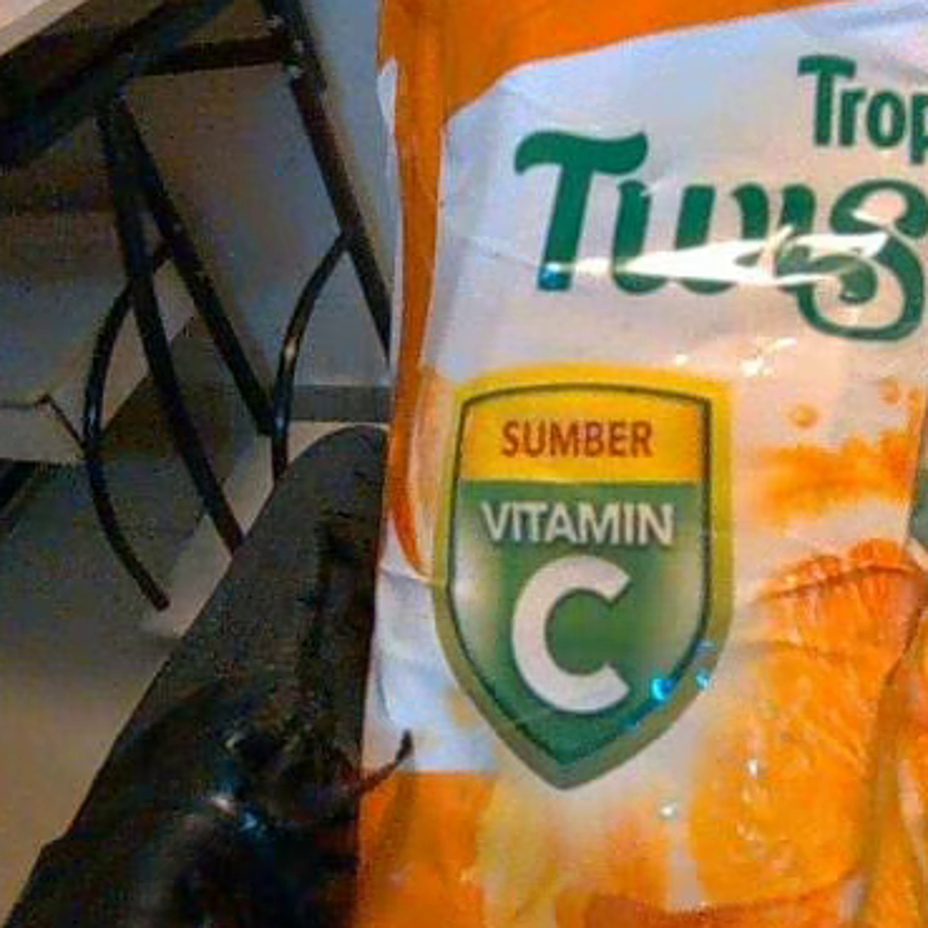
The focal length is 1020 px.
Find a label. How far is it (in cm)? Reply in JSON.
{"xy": [587, 516], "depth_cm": 6.0}
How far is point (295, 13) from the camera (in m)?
0.851
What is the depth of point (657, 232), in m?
0.061
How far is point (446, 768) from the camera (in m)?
0.060
